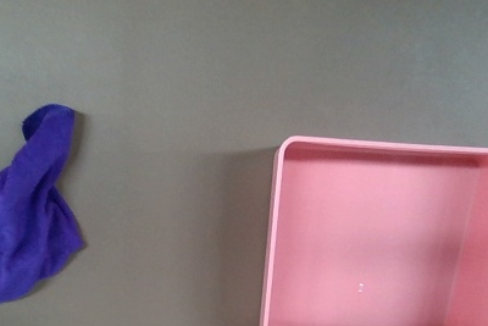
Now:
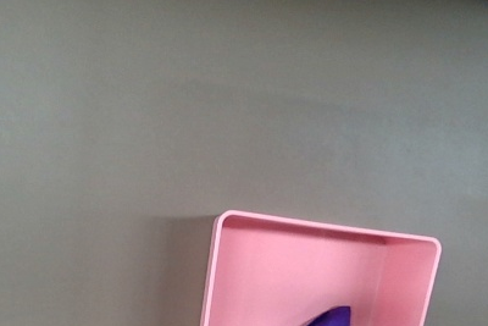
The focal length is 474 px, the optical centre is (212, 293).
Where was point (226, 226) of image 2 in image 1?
[288, 157]
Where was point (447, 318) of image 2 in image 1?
out of view
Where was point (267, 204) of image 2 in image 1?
[335, 129]
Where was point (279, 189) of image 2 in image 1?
[349, 111]
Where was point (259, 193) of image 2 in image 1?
[325, 117]
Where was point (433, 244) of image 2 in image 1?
out of view
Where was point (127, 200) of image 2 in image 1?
[177, 138]
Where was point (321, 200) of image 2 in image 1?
[399, 120]
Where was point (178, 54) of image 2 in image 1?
out of view
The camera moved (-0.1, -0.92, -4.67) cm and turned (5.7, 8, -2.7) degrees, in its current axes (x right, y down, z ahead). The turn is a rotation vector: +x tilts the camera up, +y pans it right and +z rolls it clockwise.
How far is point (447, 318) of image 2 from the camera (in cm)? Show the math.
In image 1: out of view, so can't triangulate
Estimated depth ≈ 62.9 cm
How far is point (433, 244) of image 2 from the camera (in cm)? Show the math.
In image 1: out of view, so can't triangulate
Estimated depth ≈ 50.6 cm
